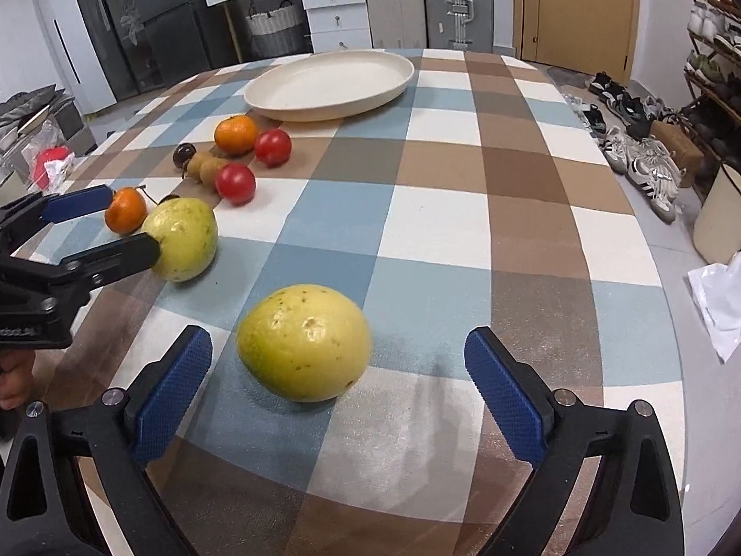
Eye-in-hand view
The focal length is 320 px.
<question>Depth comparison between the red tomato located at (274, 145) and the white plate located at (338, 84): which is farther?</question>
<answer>The white plate</answer>
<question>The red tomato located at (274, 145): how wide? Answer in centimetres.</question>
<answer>3.1 centimetres</answer>
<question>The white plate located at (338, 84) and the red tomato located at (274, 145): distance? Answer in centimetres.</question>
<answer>17.3 centimetres</answer>
